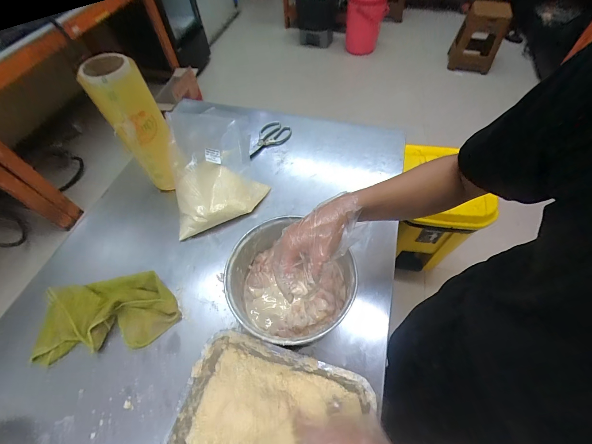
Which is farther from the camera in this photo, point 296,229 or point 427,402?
point 427,402

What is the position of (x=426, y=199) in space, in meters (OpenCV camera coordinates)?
(0.204, -0.035, 0.423)

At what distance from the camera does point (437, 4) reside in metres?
1.14

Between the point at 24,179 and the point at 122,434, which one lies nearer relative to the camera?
the point at 122,434

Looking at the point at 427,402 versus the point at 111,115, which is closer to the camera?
the point at 427,402

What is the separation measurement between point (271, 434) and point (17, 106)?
1758mm

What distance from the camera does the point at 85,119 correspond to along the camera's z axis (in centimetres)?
149.1

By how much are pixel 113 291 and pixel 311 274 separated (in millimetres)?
456

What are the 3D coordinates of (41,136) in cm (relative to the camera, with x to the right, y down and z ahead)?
(-136.9, -46.1, 149.1)

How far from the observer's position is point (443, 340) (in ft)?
1.57

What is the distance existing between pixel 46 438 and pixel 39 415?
0.05 meters

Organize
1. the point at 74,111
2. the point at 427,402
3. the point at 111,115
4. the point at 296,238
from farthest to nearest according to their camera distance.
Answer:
the point at 74,111
the point at 111,115
the point at 427,402
the point at 296,238

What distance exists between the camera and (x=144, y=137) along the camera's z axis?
61.1cm

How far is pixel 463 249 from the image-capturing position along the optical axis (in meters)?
1.31

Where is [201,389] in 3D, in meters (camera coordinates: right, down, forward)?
(-0.166, 0.294, 0.484)

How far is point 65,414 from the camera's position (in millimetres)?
490

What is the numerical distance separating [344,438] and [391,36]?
5.129 ft

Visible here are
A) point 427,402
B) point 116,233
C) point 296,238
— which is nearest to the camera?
point 296,238

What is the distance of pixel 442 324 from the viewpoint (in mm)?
483

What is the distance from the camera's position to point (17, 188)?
153.8 centimetres

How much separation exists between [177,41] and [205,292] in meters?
1.58

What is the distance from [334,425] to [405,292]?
111.4cm

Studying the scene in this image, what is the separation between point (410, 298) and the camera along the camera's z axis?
4.586 ft
